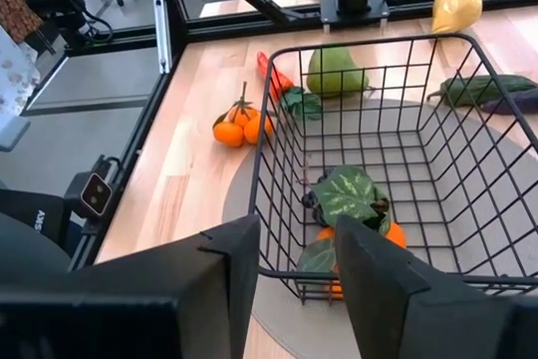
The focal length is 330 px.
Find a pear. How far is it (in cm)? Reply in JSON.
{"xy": [339, 85], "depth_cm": 43.3}
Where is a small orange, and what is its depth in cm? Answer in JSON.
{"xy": [226, 130], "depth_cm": 43.8}
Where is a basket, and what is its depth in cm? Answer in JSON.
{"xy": [403, 135], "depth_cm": 42.6}
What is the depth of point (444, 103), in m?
0.444
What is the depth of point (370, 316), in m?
0.075
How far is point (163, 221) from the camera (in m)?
0.400
